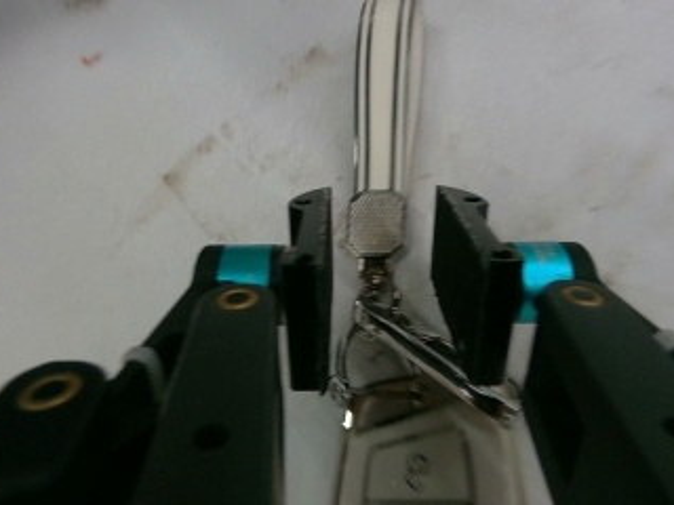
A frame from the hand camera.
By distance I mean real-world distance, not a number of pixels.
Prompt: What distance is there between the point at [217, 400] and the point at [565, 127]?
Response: around 12.0 centimetres

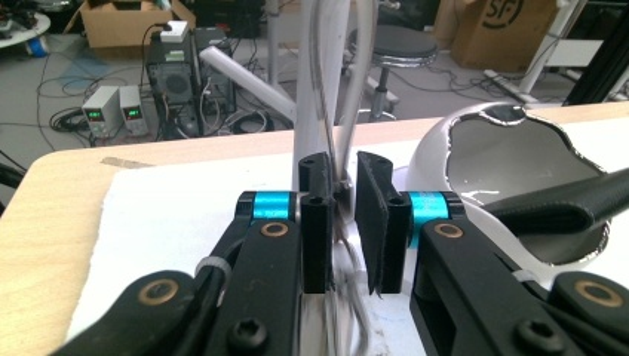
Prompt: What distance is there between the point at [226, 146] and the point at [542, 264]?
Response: around 32.8 centimetres

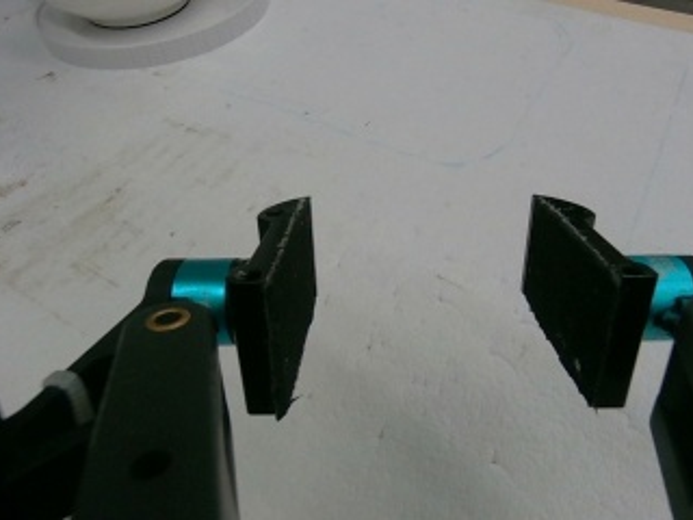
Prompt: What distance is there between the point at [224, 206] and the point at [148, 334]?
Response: around 16.9 centimetres

